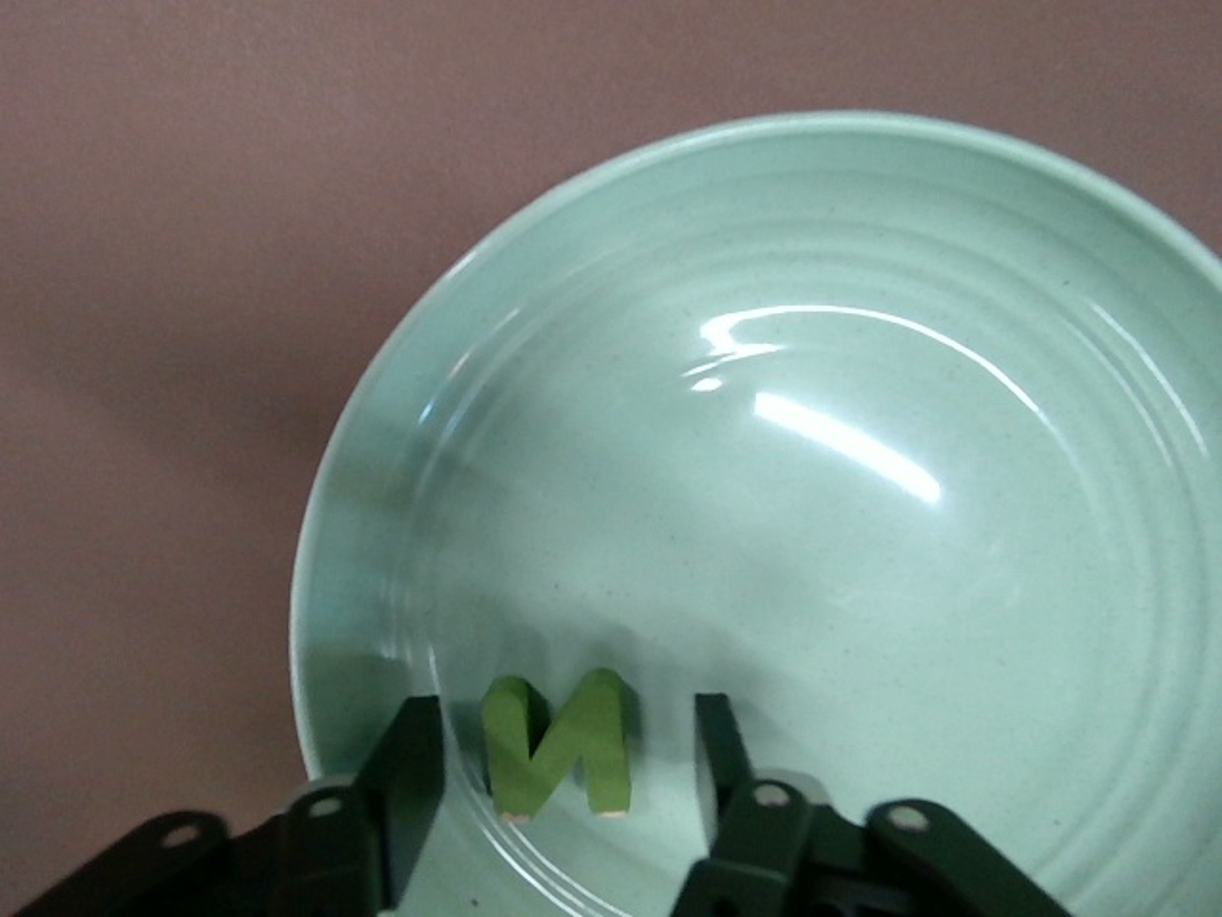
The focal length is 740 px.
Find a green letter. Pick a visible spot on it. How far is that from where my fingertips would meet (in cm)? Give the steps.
Where the fingertips would meet: pixel (567, 730), depth ≈ 16.4 cm
Green letter: pixel (527, 765), depth ≈ 15.4 cm
Forward = object depth − fingertip depth = 15.4 − 16.4 = -1.0 cm
Right of the fingertips ≈ -0.8 cm
Down from the fingertips ≈ 0.4 cm
Distance = √(forward² + right² + down²) = √((-1.0)² + (-0.8)² + 0.4²) = 1.3 cm
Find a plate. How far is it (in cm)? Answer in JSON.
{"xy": [816, 419], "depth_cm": 15.2}
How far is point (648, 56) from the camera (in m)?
0.15
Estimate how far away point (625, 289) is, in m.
0.15
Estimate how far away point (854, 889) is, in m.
0.10
